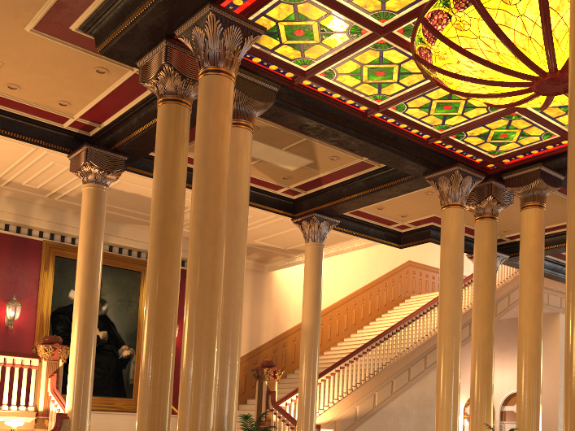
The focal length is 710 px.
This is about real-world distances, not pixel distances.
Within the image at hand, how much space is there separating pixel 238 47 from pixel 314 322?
21.0 ft

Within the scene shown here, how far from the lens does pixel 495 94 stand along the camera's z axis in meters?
8.18

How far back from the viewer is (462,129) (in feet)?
33.3

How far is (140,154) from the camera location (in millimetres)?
10830

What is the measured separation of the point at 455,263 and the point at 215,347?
5032 mm

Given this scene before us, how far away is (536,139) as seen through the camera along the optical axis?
1044 cm

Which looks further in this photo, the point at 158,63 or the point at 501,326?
the point at 501,326

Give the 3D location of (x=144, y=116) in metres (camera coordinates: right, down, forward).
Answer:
(-1.94, -1.28, 10.05)

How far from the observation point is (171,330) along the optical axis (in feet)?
23.8

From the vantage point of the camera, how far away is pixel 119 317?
615 inches

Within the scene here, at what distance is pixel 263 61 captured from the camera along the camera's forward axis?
345 inches

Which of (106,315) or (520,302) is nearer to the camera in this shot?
(520,302)

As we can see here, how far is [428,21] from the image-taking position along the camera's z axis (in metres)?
7.61

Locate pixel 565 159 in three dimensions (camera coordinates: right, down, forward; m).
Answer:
(4.09, -0.80, 10.78)

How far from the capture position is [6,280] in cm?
1433

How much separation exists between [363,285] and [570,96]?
56.4 feet

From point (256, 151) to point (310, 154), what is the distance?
830mm

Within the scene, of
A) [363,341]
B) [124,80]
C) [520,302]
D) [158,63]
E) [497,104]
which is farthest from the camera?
[363,341]

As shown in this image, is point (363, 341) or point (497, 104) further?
point (363, 341)

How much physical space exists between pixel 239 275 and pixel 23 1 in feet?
11.6

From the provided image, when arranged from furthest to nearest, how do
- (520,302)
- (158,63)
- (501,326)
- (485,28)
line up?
(501,326) → (520,302) → (158,63) → (485,28)

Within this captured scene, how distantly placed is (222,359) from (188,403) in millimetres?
1285

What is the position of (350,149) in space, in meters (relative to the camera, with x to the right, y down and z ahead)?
(0.86, -0.90, 10.32)
